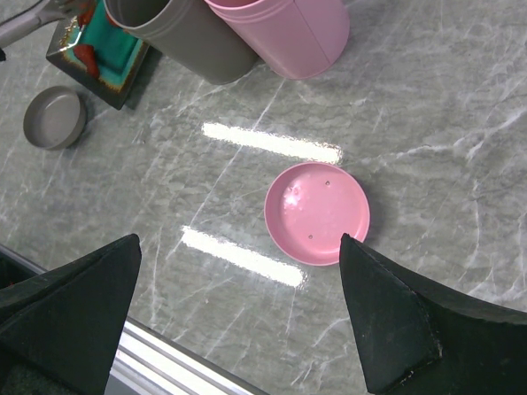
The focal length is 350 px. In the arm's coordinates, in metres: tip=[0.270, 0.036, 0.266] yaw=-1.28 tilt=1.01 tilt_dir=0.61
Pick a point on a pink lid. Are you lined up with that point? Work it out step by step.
Pink lid: at (315, 202)
Going straight down, the gripper lands at: (352, 229)
Error right in the picture ~ -0.037 m
Error up in the picture ~ 0.030 m
Picture right, in the arm's axes = (cos(yaw), sin(yaw)) = (cos(-1.28), sin(-1.28)) = (0.287, -0.958)
Picture up, in the arm's axes = (-sin(yaw), cos(yaw)) = (0.958, 0.287)
Move = error right * picture right + error up * picture up = -0.037 * (0.287, -0.958) + 0.030 * (0.958, 0.287) = (0.018, 0.044) m
Goal = tip + move = (0.270, 0.036) + (0.018, 0.044) = (0.288, 0.080) m
Length of the move = sqrt(0.018**2 + 0.044**2) = 0.048 m
Lined up (within 0.02 m)? 0.048 >= 0.02, so no
